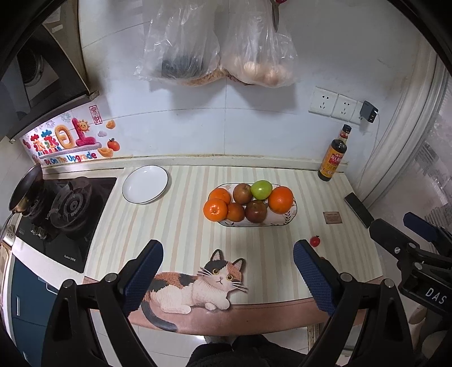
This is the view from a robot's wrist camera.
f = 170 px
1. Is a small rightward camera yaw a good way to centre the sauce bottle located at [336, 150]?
yes
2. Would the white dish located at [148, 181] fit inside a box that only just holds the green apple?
no
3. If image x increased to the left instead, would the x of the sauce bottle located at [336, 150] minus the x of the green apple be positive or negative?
negative
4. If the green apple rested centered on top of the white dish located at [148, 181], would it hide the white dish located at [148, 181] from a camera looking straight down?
no
